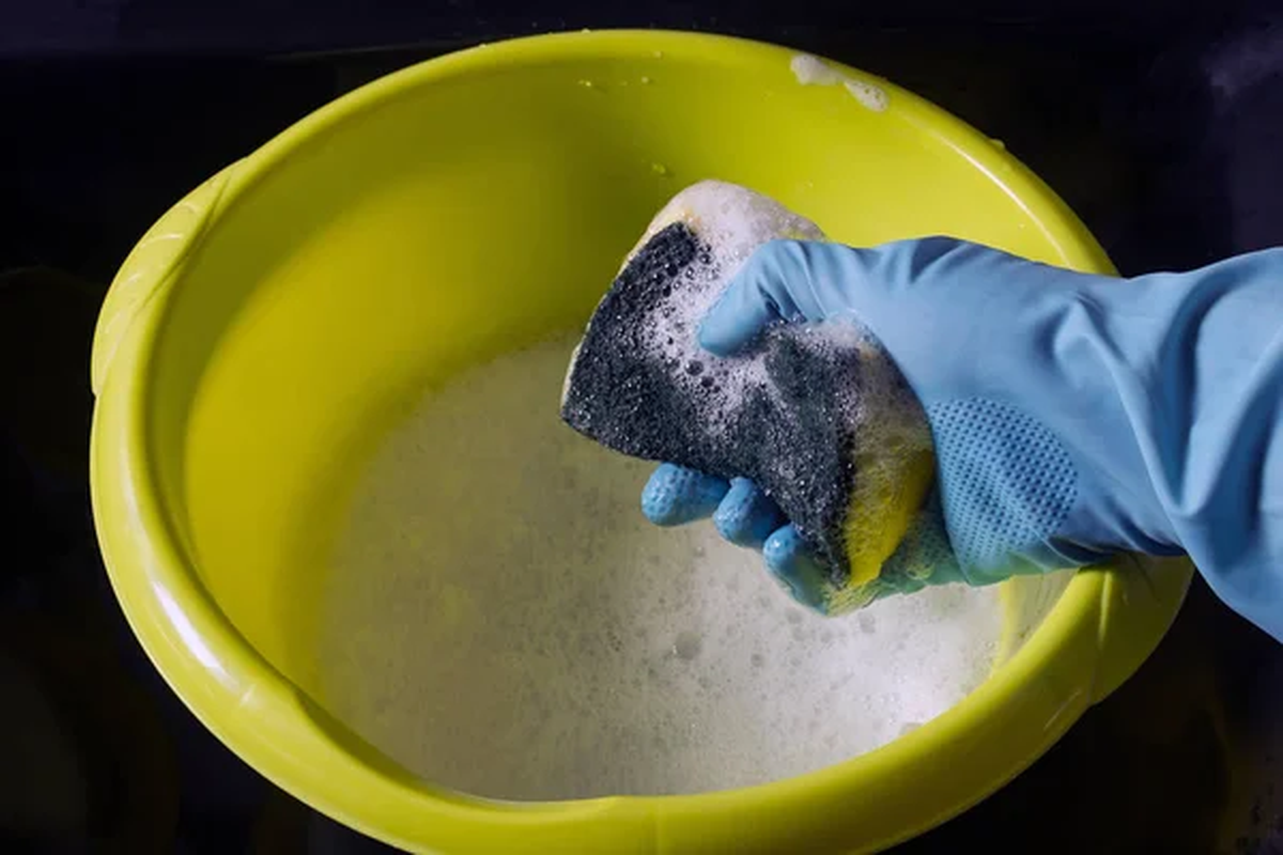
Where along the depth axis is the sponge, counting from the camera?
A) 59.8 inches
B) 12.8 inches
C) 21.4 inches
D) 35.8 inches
C)
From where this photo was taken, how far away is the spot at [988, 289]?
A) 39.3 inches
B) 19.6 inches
B)
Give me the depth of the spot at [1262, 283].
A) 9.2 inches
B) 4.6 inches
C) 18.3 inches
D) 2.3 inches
C)
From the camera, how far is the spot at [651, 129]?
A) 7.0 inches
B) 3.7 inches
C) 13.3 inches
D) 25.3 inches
D)
